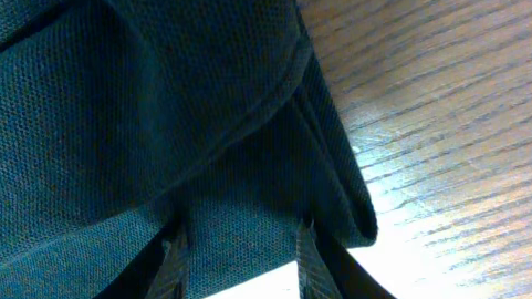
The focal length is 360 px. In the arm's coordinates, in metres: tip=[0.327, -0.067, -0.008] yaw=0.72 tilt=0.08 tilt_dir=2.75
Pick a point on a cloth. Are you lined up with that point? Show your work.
Cloth: pixel (112, 101)
Where the gripper would land: (239, 244)
Offset right in the image ~ -0.030 m
Offset up in the image ~ 0.040 m
Image right, in the arm's axes = (cos(yaw), sin(yaw)) = (cos(0.72), sin(0.72)) = (0.752, 0.659)
Image up, in the arm's axes = (-sin(yaw), cos(yaw)) = (-0.659, 0.752)
Move = offset right * image right + offset up * image up = -0.030 * (0.752, 0.659) + 0.040 * (-0.659, 0.752) = (-0.049, 0.010) m
New position = tip + move = (0.327, -0.067) + (-0.049, 0.010) = (0.278, -0.057) m
Length of the move = sqrt((-0.049)**2 + 0.010**2) = 0.050 m
Lined up (within 0.02 m)? 0.050 >= 0.02, so no
